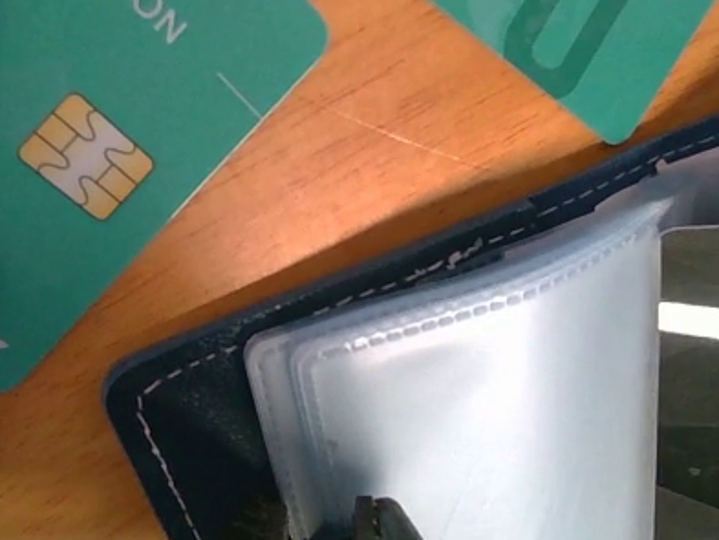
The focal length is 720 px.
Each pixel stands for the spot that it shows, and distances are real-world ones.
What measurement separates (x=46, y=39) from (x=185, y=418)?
0.045 metres

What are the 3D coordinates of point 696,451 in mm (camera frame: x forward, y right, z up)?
(113, 52, -28)

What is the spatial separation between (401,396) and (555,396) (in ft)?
0.081

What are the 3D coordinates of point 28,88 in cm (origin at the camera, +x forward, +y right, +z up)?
(6.5, -3.1, 1.7)

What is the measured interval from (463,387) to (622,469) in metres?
0.037

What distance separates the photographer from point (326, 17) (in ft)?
0.250

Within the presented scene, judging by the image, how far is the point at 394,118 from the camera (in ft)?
0.277

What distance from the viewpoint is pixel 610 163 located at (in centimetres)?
10.1

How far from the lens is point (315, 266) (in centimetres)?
8.7

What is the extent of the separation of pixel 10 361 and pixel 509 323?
6.0 cm

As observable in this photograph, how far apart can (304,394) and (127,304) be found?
2.4 centimetres

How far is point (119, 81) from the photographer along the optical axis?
2.71 inches

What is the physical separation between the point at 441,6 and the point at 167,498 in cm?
6.7

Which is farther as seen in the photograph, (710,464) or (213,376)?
(710,464)

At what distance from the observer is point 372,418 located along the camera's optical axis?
0.303ft

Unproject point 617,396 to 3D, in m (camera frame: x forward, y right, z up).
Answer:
(0.108, 0.038, -0.019)

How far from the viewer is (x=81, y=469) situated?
0.083m

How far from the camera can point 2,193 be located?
6.8 cm

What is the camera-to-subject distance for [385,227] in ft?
0.294

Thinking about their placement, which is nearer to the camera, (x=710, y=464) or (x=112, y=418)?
(x=112, y=418)

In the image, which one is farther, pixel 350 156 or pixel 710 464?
pixel 710 464
